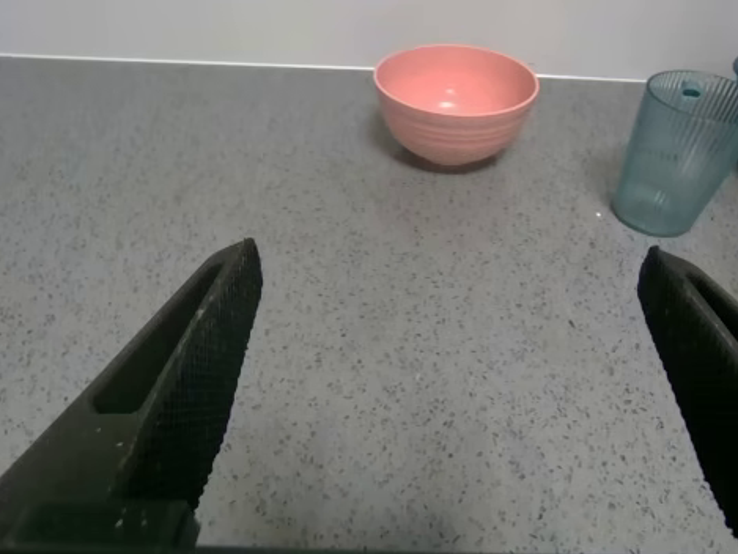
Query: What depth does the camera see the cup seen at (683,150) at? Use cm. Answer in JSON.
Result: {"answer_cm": 36.2}
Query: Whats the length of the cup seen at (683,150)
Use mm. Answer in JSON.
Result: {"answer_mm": 131}
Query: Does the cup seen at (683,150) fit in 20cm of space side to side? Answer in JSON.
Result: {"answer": true}
